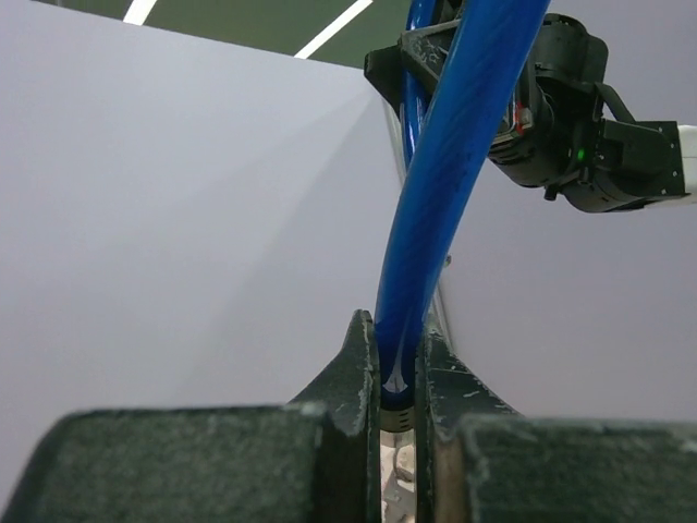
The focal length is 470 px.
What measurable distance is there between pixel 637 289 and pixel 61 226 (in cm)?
92.3

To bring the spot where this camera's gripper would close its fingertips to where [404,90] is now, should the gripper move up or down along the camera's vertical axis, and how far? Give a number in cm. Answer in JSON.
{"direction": "up", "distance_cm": 10.1}

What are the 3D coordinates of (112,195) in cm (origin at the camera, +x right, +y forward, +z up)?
(-34.8, 74.0, 9.8)

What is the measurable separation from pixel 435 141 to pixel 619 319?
2.934 feet

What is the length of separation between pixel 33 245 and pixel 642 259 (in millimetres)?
942

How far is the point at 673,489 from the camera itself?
0.095 feet

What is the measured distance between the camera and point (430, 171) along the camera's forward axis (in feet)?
0.273

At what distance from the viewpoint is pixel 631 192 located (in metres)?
0.323

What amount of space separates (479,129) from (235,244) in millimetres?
798

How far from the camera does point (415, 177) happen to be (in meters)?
0.086

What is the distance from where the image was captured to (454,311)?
111.4 centimetres

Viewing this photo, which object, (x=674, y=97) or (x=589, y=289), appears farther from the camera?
(x=589, y=289)

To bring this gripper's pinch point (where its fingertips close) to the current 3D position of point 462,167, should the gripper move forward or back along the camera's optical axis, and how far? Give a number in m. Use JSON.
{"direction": "back", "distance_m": 0.066}

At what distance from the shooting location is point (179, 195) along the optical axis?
0.801 m

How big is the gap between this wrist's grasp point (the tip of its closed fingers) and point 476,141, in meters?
0.080

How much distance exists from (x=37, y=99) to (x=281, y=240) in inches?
16.23

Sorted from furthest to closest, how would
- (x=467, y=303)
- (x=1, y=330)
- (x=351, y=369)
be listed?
(x=467, y=303) → (x=1, y=330) → (x=351, y=369)

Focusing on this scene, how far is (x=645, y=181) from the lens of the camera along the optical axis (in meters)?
0.321

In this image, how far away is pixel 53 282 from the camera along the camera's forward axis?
676mm

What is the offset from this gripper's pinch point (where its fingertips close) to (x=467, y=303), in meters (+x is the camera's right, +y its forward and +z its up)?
(0.264, 0.932, -0.079)

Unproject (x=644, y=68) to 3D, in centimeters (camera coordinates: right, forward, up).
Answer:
(50.2, 74.3, 32.9)

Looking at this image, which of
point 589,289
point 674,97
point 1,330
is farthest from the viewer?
point 589,289

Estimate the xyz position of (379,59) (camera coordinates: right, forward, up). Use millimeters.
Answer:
(15, 219, 94)

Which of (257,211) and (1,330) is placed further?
(257,211)

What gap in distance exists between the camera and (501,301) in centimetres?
101.0

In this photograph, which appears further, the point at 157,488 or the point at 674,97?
the point at 674,97

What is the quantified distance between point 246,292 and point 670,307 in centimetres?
73.5
